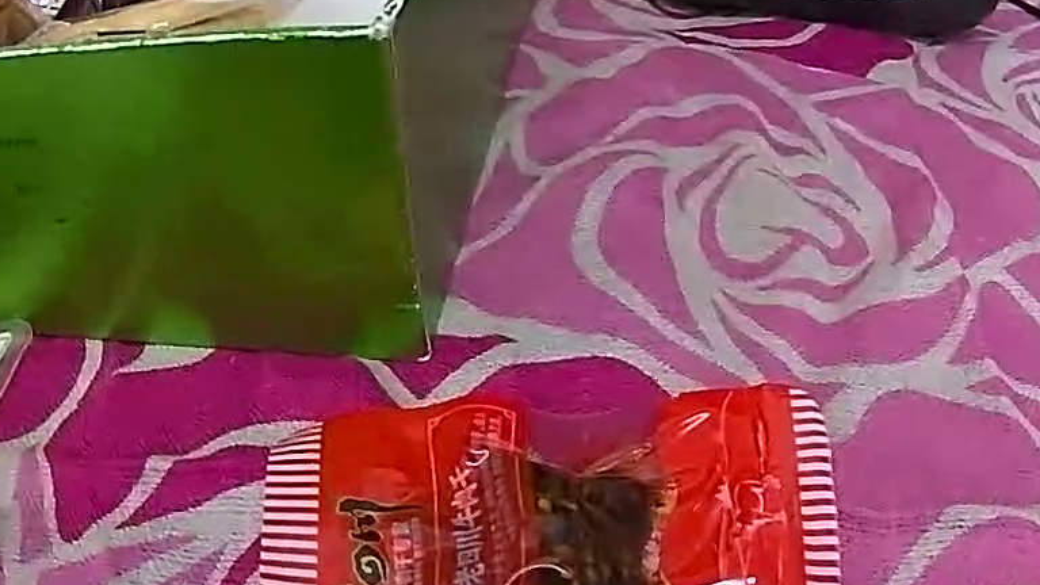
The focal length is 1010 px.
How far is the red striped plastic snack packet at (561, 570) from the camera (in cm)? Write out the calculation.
Actual size ≈ 8.4 cm
Edges: (263, 570), (838, 570)
Size in the image = 838 − 263 = 575 px
Distance from the camera = focal length × actual size / size in the image = 1010 × 8.4 / 575 = 14.8 cm
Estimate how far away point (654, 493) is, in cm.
15.5
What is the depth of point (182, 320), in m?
0.19
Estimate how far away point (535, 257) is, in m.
0.21
